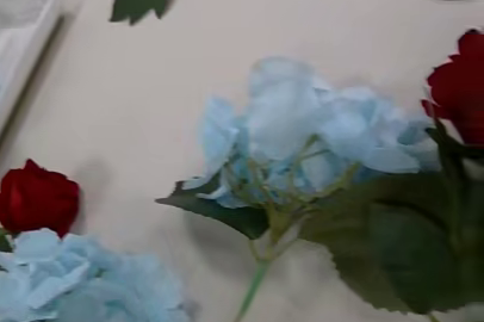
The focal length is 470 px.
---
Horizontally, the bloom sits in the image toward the left.
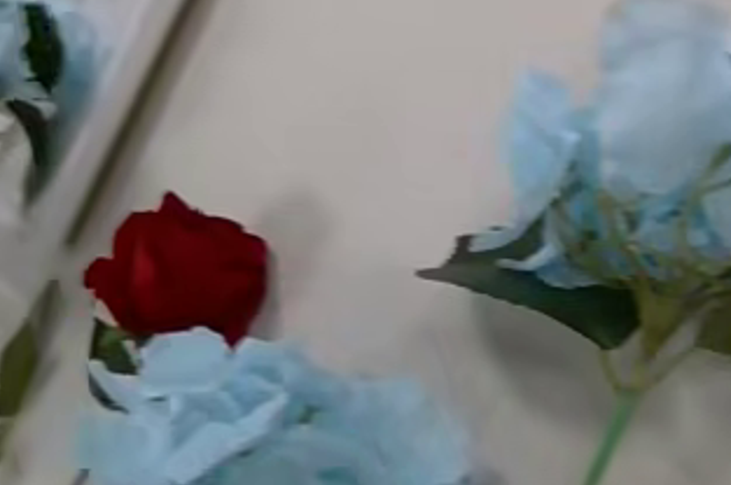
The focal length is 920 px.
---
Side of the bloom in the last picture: left.
